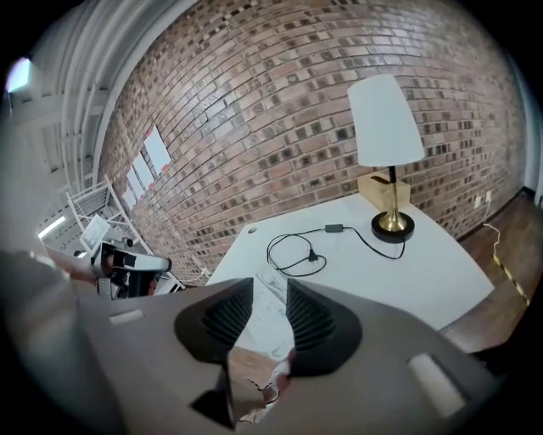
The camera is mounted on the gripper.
Prompt: The spot at [353, 234]: more than 200 mm from the lens or not? True or false?
Response: true

Prompt: Please identify which of the plug at [311, 252] and the spot at [313, 217] is nearest the camera. Answer in a sentence.
Response: The plug at [311, 252] is the nearer one.

Prompt: What distance is the spot at [264, 222] from the camera at? Tell me briefly.
Response: Maybe 722 mm.

